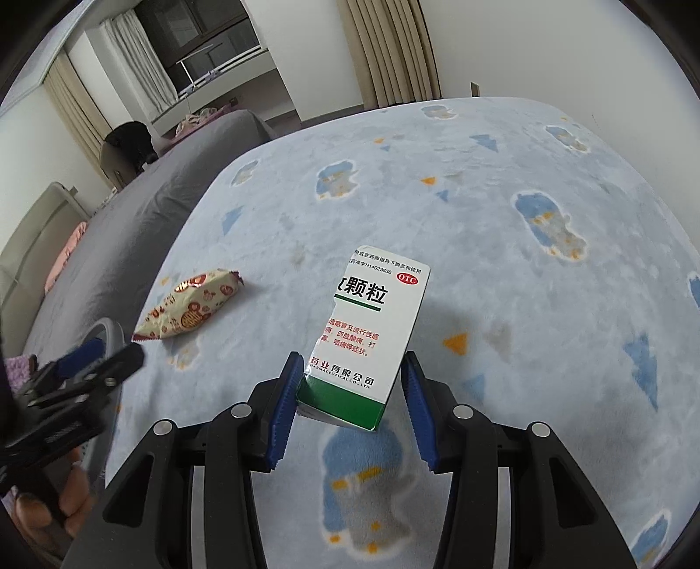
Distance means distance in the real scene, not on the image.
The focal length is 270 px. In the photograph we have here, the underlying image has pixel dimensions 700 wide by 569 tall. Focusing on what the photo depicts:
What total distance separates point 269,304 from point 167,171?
2.656 ft

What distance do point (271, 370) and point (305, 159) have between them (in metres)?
0.309

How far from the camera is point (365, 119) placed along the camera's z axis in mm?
394

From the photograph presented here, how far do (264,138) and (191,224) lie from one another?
0.894m

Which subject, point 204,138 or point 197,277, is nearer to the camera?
point 197,277

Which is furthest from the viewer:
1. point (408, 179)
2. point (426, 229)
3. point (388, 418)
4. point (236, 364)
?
point (408, 179)

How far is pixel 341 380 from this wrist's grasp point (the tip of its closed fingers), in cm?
2.7

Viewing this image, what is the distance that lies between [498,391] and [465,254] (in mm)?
101

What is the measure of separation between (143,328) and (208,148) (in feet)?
2.684

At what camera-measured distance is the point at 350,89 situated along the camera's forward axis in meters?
1.488

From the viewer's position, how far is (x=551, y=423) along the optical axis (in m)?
0.106

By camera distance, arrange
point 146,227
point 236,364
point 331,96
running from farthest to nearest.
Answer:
1. point 331,96
2. point 146,227
3. point 236,364

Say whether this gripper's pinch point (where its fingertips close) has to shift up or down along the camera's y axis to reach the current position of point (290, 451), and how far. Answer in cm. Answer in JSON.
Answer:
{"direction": "down", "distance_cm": 5.6}

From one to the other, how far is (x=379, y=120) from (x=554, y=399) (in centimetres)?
44.7

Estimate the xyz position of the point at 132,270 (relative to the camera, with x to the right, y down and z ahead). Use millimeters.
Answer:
(-512, -66, 471)

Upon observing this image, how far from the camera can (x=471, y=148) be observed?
0.263m

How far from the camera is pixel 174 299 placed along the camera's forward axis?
0.201 m

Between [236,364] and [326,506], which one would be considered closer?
[326,506]

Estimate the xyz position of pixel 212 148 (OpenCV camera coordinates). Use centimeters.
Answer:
(-48.4, -52.5, 73.7)

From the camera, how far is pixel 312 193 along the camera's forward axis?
0.951 feet

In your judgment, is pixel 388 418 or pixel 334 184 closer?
pixel 388 418

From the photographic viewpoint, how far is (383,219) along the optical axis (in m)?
0.229

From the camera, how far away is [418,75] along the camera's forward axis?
4.121 feet

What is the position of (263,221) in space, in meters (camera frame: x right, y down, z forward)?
(-0.100, -0.089, 0.287)

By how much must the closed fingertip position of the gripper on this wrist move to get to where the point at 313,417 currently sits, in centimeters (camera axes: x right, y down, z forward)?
(-1.8, 1.6, -1.8)

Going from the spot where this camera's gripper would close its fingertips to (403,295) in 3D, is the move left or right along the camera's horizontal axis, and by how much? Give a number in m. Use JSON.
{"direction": "right", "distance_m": 0.022}

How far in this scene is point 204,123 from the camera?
1625 millimetres
